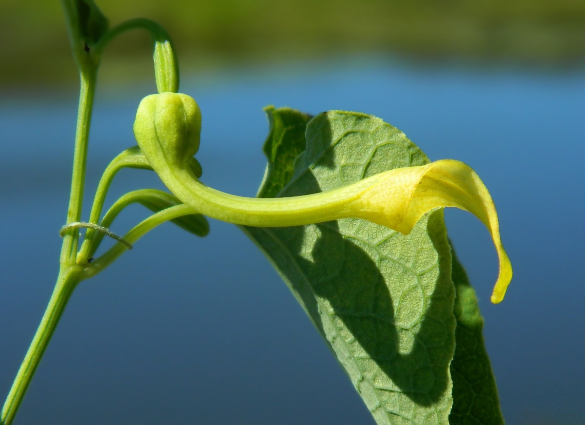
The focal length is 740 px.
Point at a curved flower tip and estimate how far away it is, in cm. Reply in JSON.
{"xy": [429, 195], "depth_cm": 5.6}
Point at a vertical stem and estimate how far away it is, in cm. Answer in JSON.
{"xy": [78, 162], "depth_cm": 6.6}
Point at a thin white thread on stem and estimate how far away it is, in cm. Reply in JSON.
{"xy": [95, 228], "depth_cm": 6.4}
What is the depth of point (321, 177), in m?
0.069
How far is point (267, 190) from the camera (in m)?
0.077
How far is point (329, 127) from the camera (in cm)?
6.8
